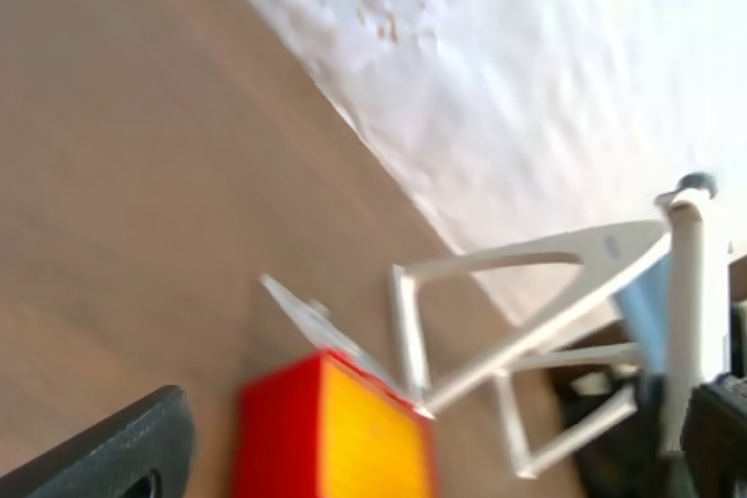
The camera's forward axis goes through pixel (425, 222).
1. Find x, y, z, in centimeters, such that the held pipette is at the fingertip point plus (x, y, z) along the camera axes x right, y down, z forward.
(12.2, 0.1, 14.2)
